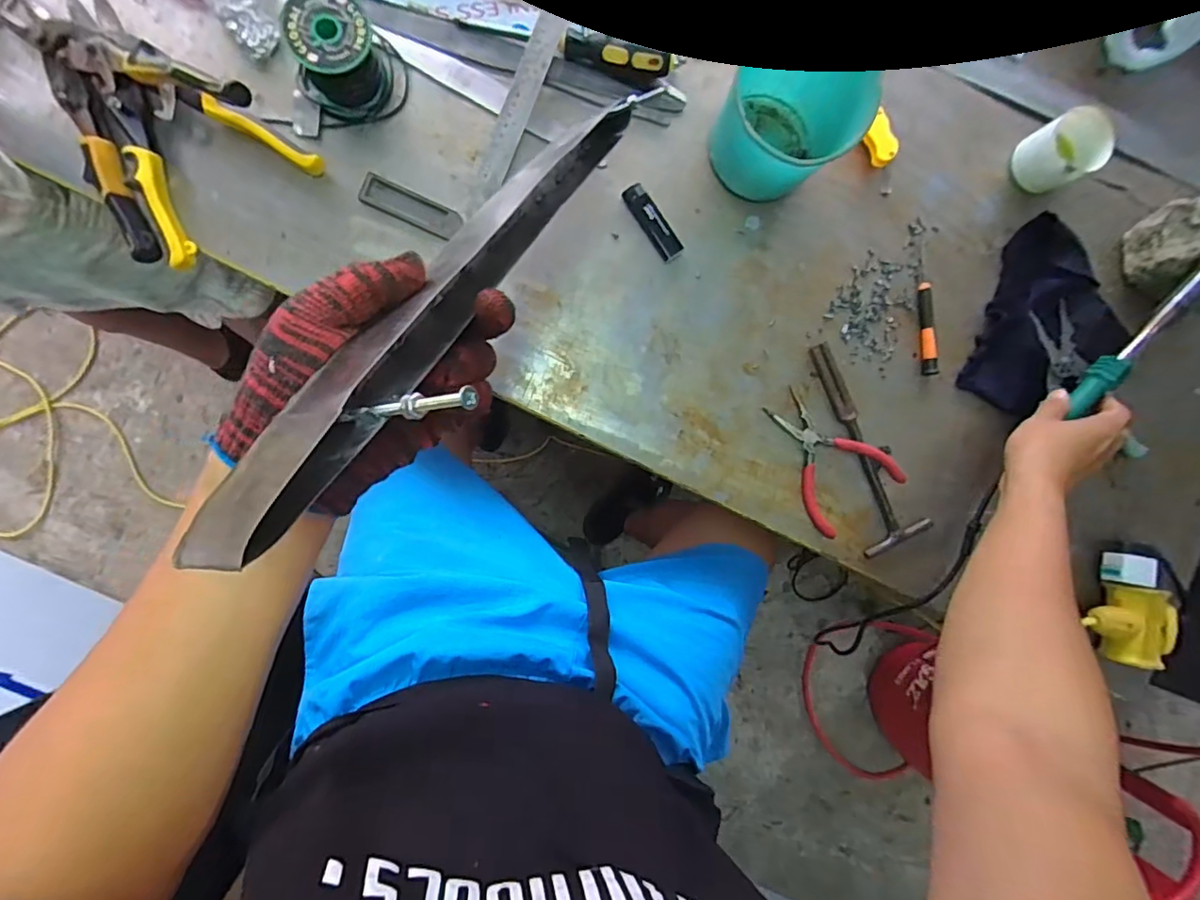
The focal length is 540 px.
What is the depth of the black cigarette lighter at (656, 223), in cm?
53.6
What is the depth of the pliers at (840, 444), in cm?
55.2
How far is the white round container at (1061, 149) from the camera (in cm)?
56.0
